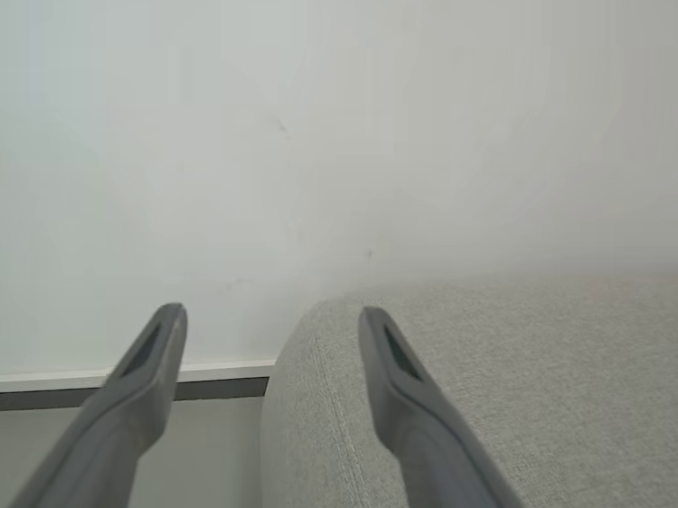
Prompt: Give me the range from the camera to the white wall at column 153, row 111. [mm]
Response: 495 mm

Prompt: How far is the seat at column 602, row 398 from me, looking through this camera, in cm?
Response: 25.4 cm

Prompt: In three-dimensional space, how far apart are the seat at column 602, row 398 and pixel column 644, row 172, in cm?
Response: 54.5 cm

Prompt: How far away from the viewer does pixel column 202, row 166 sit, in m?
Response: 0.535 m

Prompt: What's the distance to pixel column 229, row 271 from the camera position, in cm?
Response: 60.4 cm

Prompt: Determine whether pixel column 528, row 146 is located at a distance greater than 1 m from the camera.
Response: no

